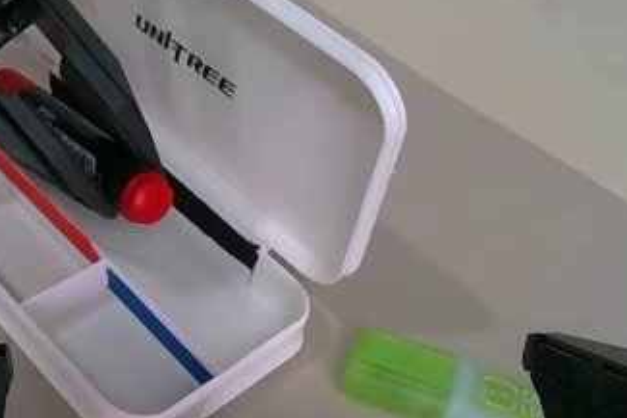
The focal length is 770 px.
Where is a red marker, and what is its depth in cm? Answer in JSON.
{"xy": [141, 191], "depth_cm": 25.3}
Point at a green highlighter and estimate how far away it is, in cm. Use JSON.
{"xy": [408, 378], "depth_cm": 23.3}
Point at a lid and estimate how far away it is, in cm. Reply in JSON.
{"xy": [274, 118], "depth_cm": 21.6}
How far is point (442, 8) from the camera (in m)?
0.416
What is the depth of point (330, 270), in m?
0.234
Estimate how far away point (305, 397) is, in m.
0.238
